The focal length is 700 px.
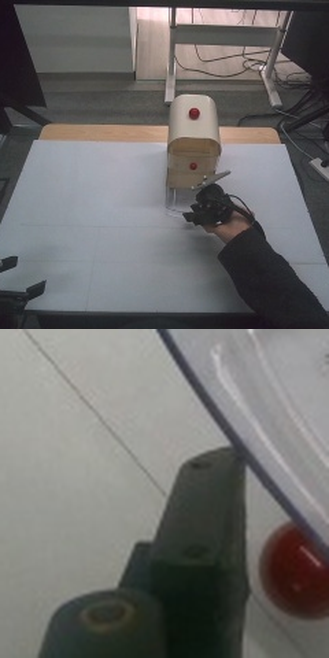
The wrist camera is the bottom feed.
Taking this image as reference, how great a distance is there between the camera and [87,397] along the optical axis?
16.9 cm

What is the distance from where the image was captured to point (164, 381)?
0.166 m

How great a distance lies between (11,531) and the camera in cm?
16.4

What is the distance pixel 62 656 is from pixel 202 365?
110 mm

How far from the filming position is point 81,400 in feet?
0.555

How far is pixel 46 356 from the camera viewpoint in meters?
0.175

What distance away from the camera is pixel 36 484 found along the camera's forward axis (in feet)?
0.543

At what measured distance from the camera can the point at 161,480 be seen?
15.8cm

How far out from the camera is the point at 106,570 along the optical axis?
0.510ft

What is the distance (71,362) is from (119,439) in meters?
0.024

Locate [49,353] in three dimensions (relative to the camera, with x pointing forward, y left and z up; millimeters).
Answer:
(175, 27, 34)

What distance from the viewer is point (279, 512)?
0.150 m

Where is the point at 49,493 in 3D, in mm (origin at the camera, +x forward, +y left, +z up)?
(164, 25, 0)

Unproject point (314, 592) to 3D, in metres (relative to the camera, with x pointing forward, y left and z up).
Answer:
(0.113, -0.025, -0.016)
